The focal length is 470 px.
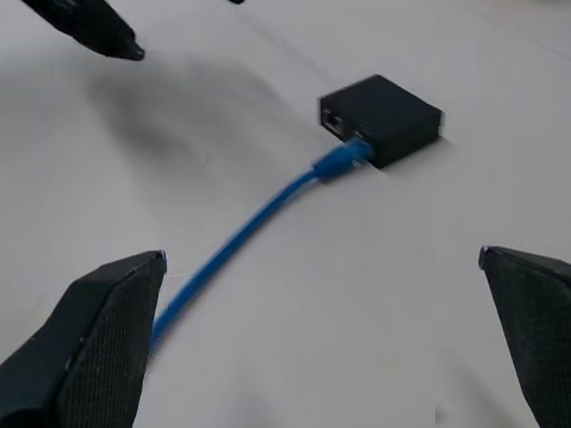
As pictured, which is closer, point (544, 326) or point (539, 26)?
point (544, 326)

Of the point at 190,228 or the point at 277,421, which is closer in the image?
the point at 277,421

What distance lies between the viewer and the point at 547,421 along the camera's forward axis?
7.8cm

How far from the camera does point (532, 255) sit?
0.094 metres

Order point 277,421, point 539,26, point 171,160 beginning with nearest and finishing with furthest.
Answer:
point 277,421, point 171,160, point 539,26

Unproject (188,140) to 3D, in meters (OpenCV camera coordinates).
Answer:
(-0.056, -0.043, 0.274)

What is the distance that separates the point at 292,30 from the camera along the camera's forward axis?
36.5 cm

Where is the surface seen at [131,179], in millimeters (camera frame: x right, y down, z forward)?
(-83, -19, 252)

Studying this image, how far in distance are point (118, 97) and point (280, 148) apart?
126mm

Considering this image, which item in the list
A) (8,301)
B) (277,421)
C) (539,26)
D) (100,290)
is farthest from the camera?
(539,26)

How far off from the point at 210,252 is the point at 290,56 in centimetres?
18.3

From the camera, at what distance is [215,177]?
9.80 inches

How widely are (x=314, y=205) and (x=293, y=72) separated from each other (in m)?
0.130

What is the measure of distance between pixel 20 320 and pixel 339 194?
15.5 centimetres

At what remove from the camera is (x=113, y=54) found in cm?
21.1

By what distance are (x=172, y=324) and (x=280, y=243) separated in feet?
0.196

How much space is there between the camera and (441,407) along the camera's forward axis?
151mm

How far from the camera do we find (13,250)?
0.739 feet

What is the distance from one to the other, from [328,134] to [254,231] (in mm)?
83

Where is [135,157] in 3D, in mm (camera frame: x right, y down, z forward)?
(-85, -32, 265)

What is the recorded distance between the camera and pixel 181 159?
0.858 ft

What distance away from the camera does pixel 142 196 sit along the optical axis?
24.3cm
